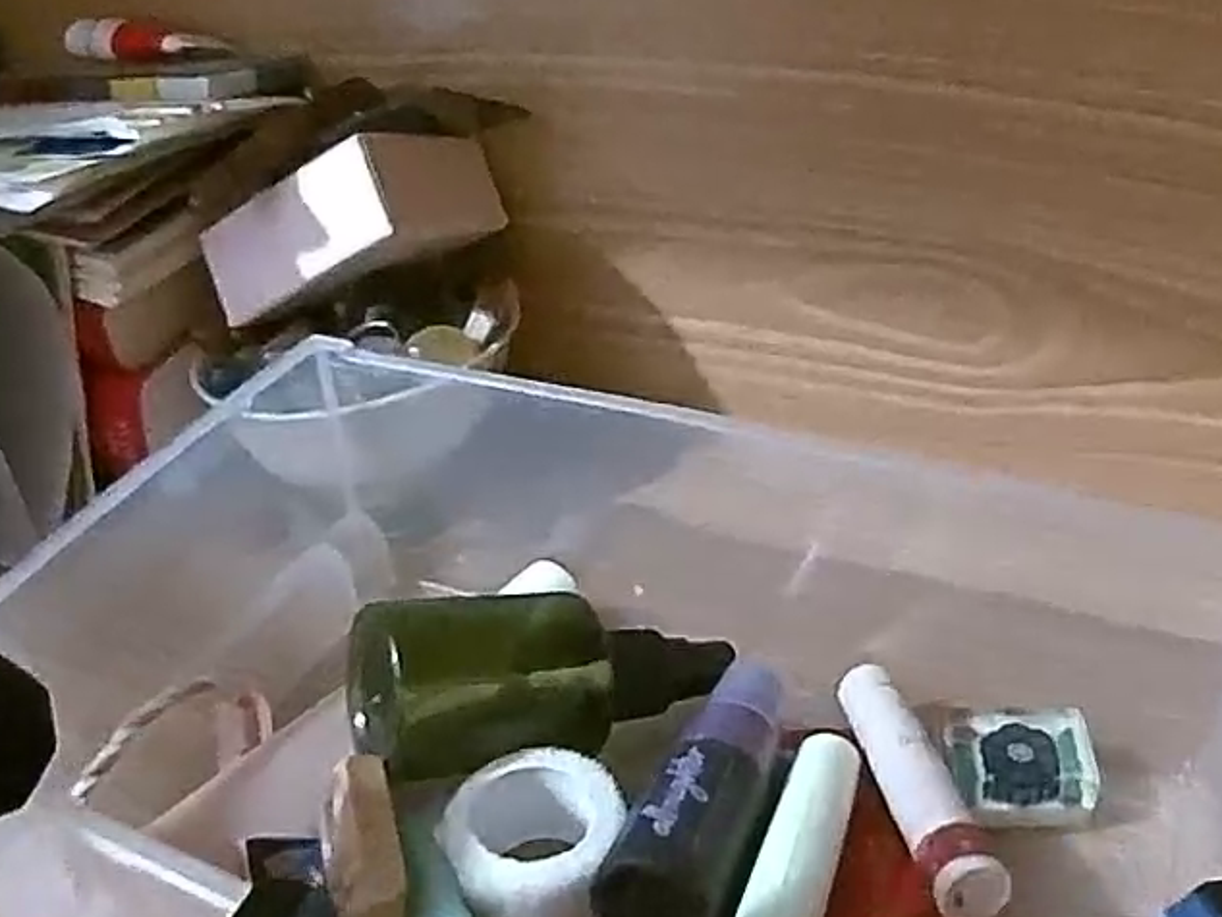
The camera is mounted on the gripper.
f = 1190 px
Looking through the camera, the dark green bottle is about ten inches away.
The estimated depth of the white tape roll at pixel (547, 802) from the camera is ten inches.
